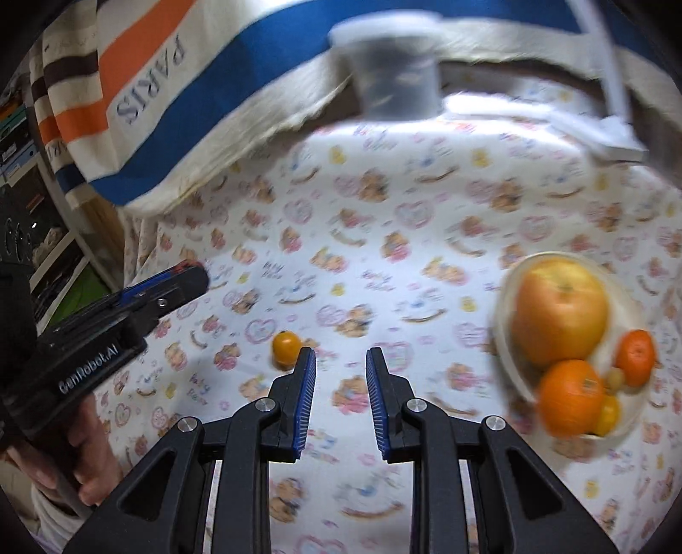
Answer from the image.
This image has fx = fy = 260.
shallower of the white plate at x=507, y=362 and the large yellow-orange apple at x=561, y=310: large yellow-orange apple
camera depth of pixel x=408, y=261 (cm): 28
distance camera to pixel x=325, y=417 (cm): 18
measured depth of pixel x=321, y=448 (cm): 17
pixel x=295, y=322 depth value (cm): 25
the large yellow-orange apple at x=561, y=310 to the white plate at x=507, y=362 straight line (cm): 6
